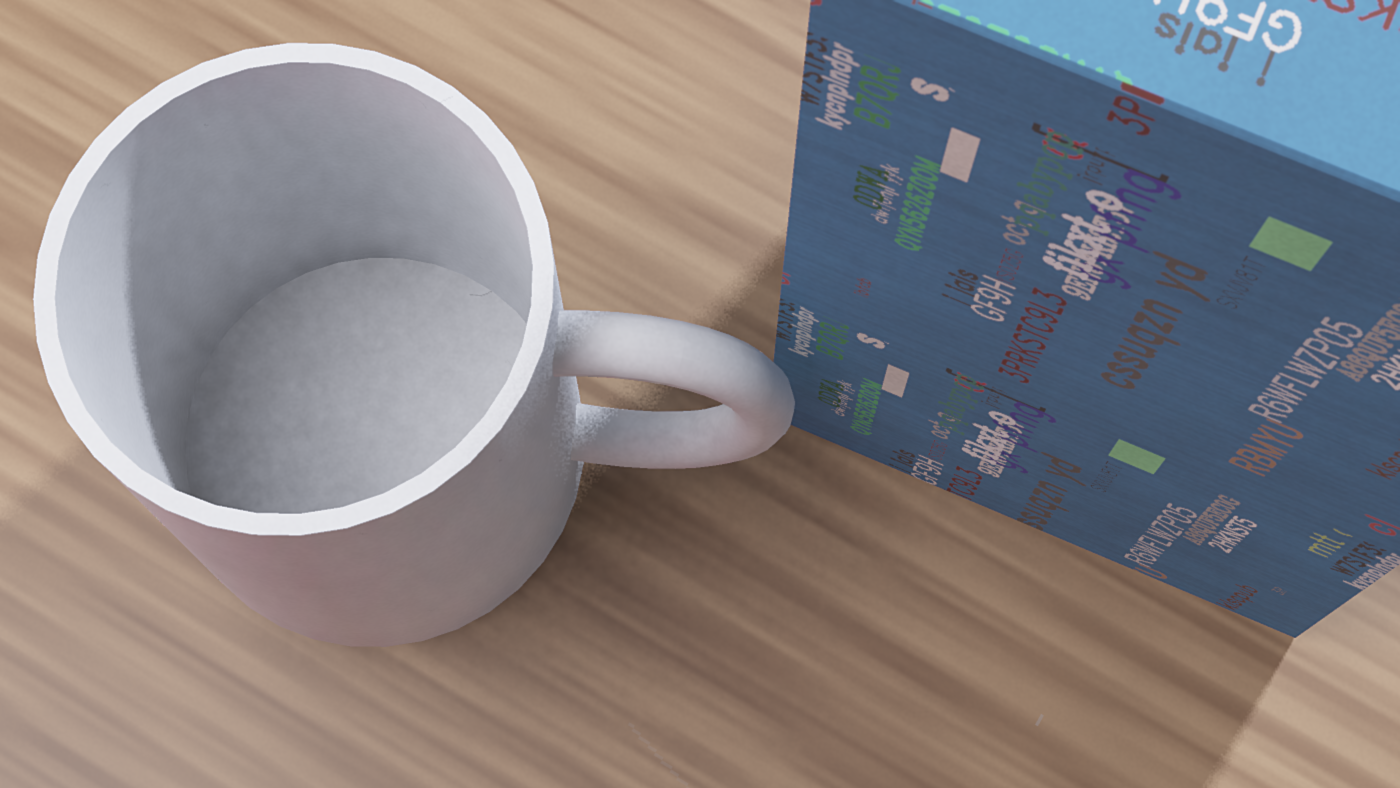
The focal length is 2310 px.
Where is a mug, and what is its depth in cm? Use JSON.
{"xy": [352, 344], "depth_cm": 42.2}
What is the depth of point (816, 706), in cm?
40.8
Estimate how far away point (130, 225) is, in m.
0.359
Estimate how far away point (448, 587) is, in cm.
38.1
